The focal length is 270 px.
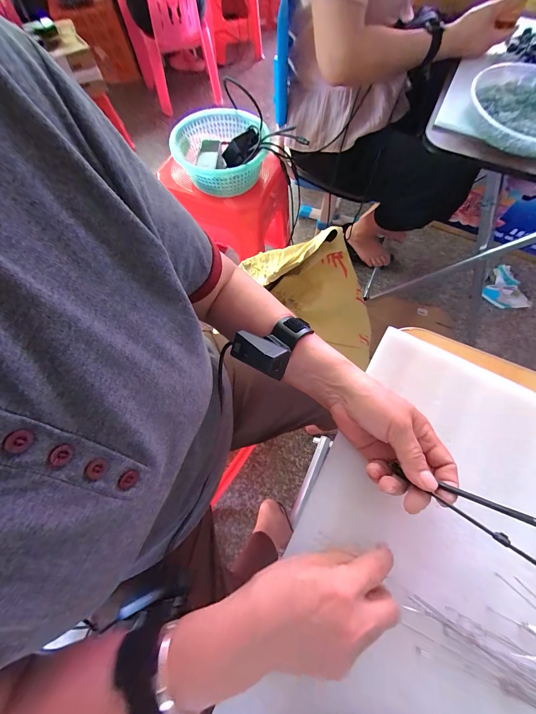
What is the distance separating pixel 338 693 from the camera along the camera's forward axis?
0.232 m

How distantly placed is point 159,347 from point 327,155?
850 mm

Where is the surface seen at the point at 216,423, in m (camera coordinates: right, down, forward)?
(-0.066, 0.086, 0.350)

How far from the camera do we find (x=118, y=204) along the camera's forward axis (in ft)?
0.562

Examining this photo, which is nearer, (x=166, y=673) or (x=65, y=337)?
(x=65, y=337)

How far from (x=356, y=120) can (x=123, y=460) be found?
3.013 feet

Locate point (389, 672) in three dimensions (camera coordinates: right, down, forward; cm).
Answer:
(10.5, 27.4, 23.6)

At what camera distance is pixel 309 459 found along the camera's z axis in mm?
969

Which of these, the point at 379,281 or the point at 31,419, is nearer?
the point at 31,419

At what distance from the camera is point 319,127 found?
75.1 centimetres

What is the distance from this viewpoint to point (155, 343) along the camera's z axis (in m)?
0.205

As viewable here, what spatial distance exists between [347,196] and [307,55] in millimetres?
342

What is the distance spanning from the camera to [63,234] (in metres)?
0.155

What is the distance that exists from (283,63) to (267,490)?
1.276 metres

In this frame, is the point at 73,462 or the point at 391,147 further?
the point at 391,147

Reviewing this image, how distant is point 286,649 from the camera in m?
0.190

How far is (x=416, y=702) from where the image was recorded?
227 mm

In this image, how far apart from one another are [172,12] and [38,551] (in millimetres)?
2404

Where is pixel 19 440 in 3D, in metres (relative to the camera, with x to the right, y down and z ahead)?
(-0.134, 0.045, 0.147)

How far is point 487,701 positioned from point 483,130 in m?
0.800

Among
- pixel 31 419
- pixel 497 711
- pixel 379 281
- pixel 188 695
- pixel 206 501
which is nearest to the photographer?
pixel 31 419

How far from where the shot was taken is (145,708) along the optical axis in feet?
0.612

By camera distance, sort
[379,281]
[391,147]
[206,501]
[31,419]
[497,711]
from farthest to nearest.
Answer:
[379,281]
[391,147]
[206,501]
[497,711]
[31,419]
